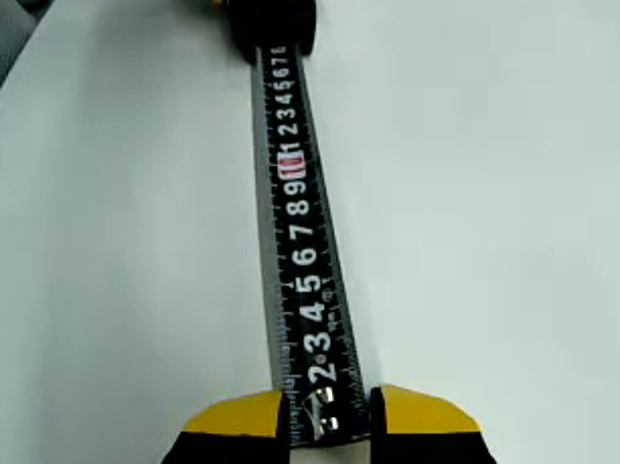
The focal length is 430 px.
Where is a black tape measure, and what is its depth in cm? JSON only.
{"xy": [311, 331], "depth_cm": 12.8}
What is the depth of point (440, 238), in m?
0.159
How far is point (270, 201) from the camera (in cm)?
16.2
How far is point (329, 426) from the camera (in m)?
0.106
